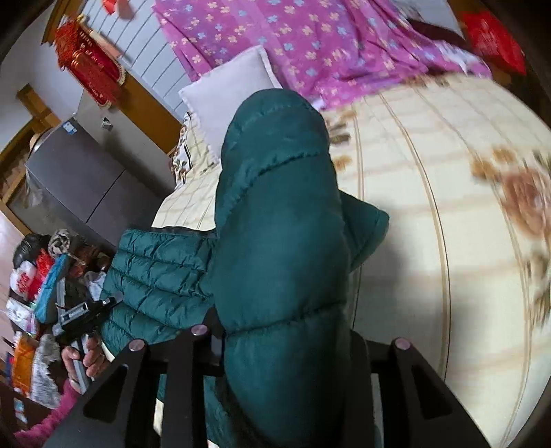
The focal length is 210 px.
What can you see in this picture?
I see a dark green quilted garment in front of my black gripper, over a bed with floral fabrics and a white pillow, with a person's hand at the left.
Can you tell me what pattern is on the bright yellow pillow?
The pillow is white and looks plain.
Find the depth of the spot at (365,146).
0.346 m
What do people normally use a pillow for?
It supports the head and neck while someone rests or sleeps.
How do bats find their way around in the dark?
Many bats make high-pitched calls and listen for the echoes, which is called echolocation.
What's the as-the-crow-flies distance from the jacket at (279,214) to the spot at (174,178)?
1.152 m
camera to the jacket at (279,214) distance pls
0.070 m
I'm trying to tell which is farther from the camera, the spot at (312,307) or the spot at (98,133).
the spot at (98,133)
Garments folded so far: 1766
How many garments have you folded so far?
1766 garments
